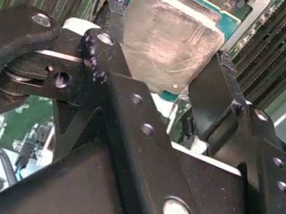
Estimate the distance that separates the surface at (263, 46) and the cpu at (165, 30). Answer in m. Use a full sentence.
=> The segment joining the surface at (263, 46) and the cpu at (165, 30) has a length of 0.074 m.
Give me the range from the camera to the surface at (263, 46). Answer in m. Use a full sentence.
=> The camera is separated from the surface at (263, 46) by 0.187 m.
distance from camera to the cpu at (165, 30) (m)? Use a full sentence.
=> From the viewpoint of this photo, the cpu at (165, 30) is 0.138 m away.
